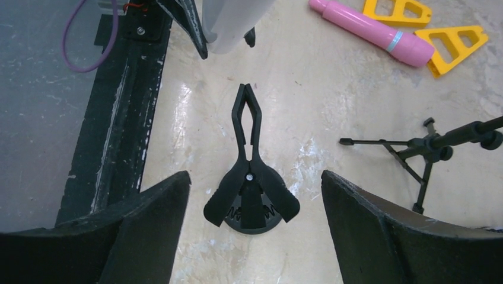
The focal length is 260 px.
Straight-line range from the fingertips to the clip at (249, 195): 10mm.
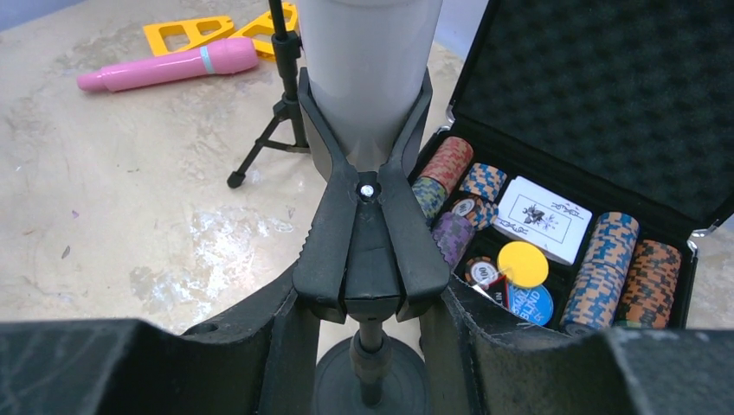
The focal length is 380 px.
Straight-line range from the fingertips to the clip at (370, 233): 35mm.
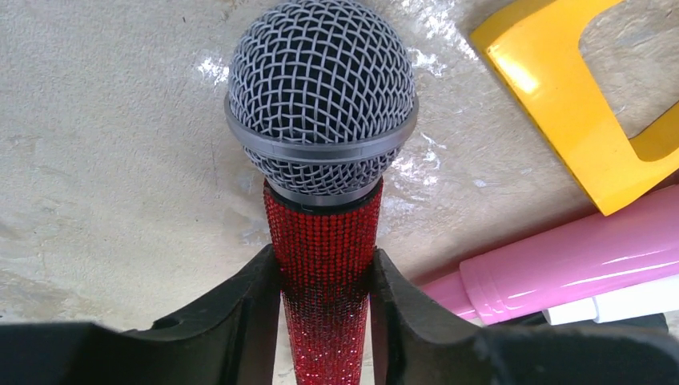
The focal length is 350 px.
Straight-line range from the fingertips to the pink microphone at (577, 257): 105mm.
